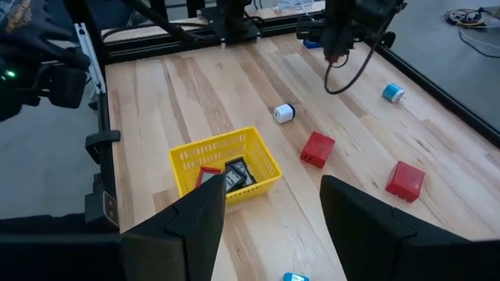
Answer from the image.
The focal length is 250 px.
The red block @ column 407, row 176 sits on which side of the fingers, left or right?
=> right
What is the projected distance from the fingertips to the red block @ column 407, row 176 along the approach direction? [meters] Just the number.
=> 0.286
Would moving the gripper 0.16 meters in its pointing direction leave it still before the yellow basket @ column 208, row 152? Answer yes or no.
=> yes
Should the hand be moved left or right to match up with the yellow basket @ column 208, row 152?
=> left
